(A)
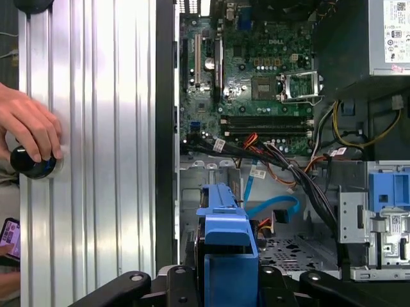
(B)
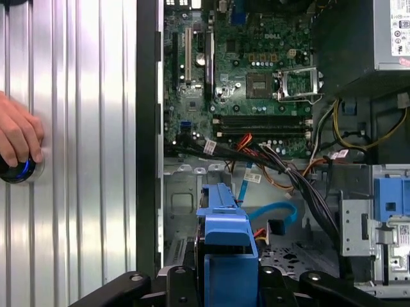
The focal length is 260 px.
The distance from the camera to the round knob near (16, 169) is 38.5 cm.
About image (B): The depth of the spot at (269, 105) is 41.8 cm.
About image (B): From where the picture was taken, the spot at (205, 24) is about 41.7 cm away.
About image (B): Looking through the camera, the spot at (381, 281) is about 27.3 cm away.
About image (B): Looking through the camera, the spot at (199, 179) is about 27.8 cm away.
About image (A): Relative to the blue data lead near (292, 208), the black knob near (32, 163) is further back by 12.3 cm.
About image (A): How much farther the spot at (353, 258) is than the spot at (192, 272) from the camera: 21.1 cm.
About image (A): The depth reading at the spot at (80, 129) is 45.9 cm.
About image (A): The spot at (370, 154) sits 43.6 cm from the camera.
